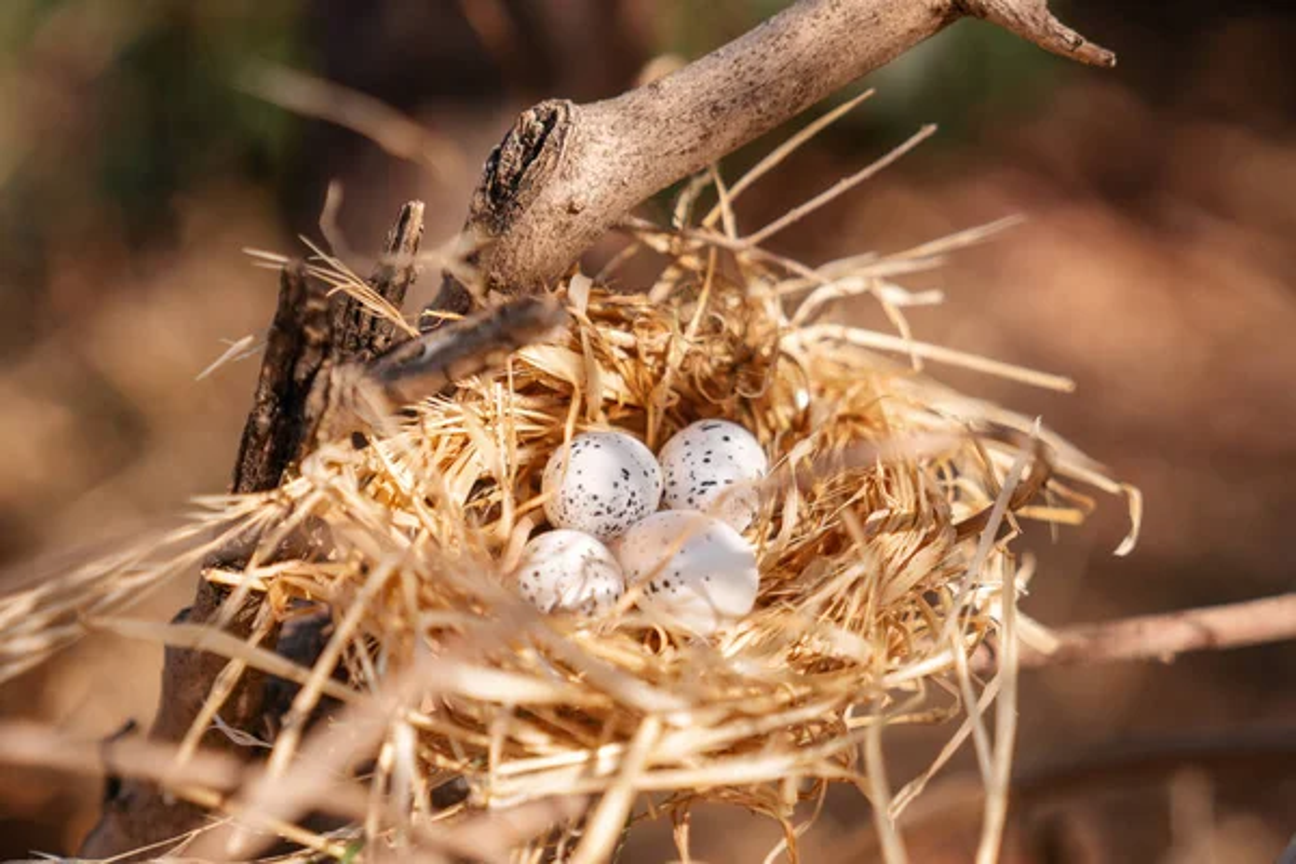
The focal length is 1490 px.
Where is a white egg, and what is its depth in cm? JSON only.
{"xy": [690, 569], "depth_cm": 24.5}
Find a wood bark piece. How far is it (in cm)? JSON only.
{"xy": [258, 467], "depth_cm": 22.1}
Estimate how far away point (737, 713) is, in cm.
20.8
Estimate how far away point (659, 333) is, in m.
0.264
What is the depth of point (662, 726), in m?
0.202
